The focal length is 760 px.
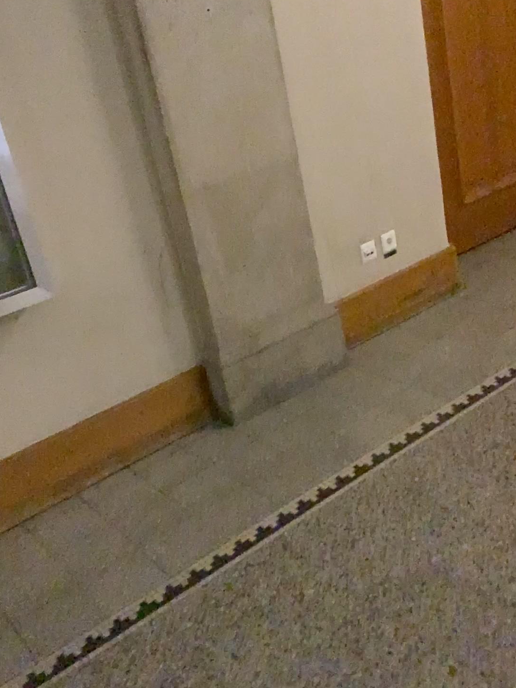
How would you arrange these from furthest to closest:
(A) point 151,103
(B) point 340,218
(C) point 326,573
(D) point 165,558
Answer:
1. (B) point 340,218
2. (A) point 151,103
3. (D) point 165,558
4. (C) point 326,573

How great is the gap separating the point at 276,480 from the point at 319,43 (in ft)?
5.57

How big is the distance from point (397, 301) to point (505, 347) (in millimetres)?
579

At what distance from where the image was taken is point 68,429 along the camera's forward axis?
8.72 feet

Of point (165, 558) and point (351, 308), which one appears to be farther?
point (351, 308)

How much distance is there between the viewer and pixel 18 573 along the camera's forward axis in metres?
2.32

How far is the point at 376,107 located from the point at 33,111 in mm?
1492

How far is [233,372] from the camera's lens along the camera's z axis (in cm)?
288

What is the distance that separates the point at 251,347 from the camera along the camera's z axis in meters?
2.91

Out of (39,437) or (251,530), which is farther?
(39,437)

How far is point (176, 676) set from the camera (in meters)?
1.82

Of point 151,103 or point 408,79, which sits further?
point 408,79

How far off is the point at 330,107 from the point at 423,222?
2.57ft

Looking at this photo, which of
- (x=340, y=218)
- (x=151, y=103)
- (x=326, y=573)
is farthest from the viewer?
(x=340, y=218)

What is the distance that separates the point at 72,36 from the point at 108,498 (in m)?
1.53

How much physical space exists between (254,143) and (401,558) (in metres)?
1.54

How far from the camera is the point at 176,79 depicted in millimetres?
2502

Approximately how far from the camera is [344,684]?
1.71m

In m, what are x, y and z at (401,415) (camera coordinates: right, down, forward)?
(0.51, 0.26, 2.73)

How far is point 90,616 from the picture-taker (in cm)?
207

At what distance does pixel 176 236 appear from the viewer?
274 centimetres

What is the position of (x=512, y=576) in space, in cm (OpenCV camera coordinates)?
(63, 57, 189)

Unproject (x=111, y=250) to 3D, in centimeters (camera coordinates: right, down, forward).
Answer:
(-51, -32, 262)
